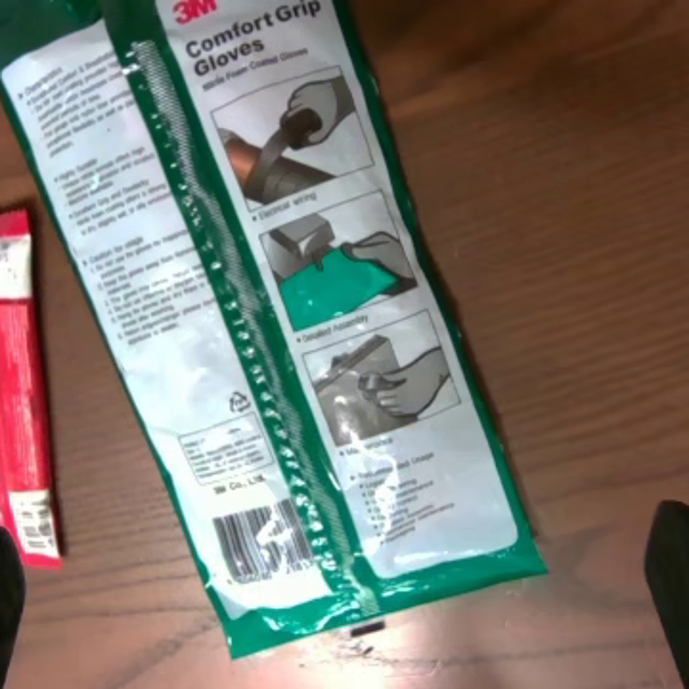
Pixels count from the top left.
Input: If one arm comes in from the left edge of the photo and another from the right, which arm is farther from the green glove pack at <194, 108>, right or left?
Output: right
Input: To centre the green glove pack at <194, 108>, which direction would be productive to pan, right or left?
Output: left
